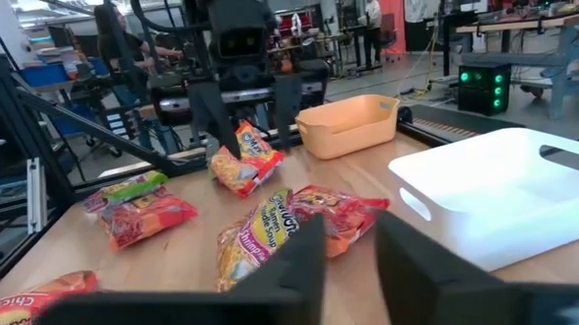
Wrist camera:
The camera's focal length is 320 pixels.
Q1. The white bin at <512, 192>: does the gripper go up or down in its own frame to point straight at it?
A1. Down.

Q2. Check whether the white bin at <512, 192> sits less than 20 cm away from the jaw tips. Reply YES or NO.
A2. NO.

